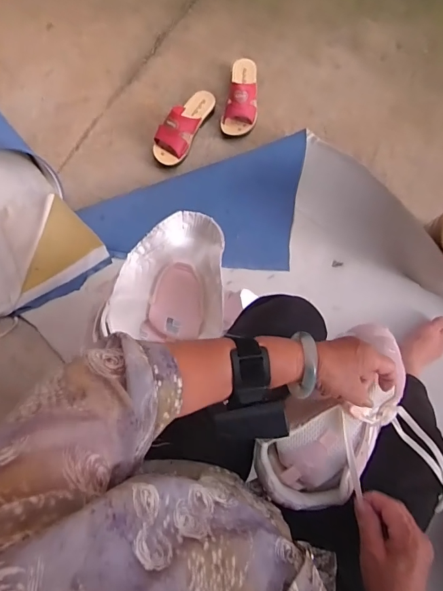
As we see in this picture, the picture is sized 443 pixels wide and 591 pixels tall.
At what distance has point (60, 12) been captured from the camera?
1140mm

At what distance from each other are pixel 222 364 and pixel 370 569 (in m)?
0.241

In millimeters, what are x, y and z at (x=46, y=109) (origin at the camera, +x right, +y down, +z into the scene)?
(-466, -497, 1060)

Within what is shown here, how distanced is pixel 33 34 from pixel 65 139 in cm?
34.2

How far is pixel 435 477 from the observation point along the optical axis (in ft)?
1.589

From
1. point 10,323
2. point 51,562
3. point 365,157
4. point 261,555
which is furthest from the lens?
point 365,157

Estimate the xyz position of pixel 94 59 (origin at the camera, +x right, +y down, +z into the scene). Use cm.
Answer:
(-35.4, -66.0, 111.1)

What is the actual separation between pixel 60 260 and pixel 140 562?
82.0 centimetres

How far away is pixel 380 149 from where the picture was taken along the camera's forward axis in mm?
1080

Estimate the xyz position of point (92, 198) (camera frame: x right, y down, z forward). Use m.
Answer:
(-0.338, -0.255, 1.038)

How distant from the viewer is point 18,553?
0.563 feet

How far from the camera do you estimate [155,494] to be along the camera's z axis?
10.37 inches

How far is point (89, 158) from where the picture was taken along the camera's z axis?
104.2cm

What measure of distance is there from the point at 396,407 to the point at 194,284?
1.019 feet

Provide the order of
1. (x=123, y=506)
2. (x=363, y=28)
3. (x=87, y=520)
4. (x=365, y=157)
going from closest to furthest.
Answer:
(x=87, y=520), (x=123, y=506), (x=365, y=157), (x=363, y=28)

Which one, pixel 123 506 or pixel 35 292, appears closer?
pixel 123 506

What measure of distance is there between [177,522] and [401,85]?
4.192 ft

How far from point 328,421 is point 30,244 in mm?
786

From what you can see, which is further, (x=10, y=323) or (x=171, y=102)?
(x=171, y=102)

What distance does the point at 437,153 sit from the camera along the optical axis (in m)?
1.068

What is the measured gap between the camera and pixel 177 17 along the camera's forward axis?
1.138m

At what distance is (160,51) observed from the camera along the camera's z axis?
112.7cm

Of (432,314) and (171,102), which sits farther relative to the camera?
(171,102)
